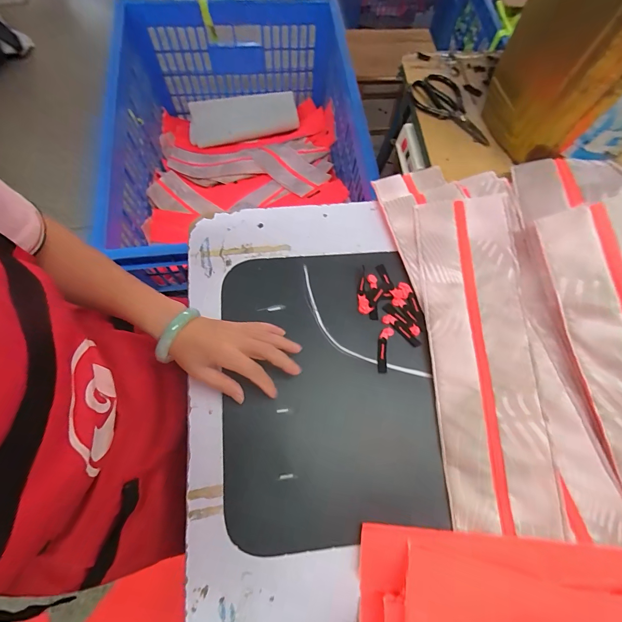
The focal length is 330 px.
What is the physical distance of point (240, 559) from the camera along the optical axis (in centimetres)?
37.9

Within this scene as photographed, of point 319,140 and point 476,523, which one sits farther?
point 319,140

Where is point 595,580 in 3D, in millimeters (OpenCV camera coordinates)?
(282, 267, 332)

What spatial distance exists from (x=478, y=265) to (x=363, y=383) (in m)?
0.235

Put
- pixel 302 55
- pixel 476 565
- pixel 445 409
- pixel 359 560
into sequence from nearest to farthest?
1. pixel 476 565
2. pixel 359 560
3. pixel 445 409
4. pixel 302 55

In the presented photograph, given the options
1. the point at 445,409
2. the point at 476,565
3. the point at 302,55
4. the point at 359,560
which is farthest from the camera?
the point at 302,55

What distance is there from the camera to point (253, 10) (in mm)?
1004

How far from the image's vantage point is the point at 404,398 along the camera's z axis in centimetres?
44.7

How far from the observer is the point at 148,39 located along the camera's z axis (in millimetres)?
977

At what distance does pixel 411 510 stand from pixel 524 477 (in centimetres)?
14.2

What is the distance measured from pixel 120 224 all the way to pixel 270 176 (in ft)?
1.664

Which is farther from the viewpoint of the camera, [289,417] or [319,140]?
[319,140]

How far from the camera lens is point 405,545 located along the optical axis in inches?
14.62

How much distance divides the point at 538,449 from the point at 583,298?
19.4 centimetres

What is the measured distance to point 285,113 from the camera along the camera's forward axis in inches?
45.00

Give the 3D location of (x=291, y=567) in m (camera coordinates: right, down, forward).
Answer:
(-0.022, 0.290, 0.379)

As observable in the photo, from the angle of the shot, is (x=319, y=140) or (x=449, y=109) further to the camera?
(x=319, y=140)

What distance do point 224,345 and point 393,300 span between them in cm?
24.9

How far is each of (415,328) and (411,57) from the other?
527 millimetres

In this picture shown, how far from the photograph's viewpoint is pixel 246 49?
39.92 inches

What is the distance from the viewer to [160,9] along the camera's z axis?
0.915 m

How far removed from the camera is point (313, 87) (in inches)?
44.02

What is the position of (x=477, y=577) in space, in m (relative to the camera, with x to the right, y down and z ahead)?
(0.168, 0.268, 0.337)
